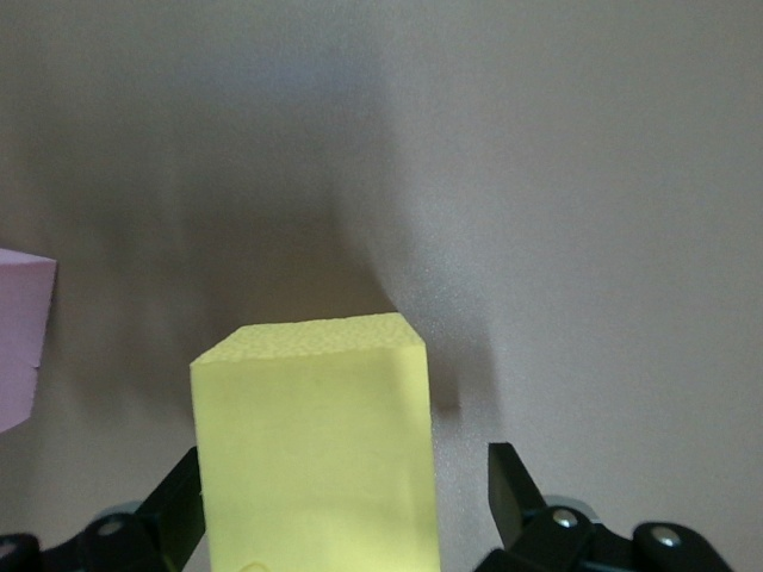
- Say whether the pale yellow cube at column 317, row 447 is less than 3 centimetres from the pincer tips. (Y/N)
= N.
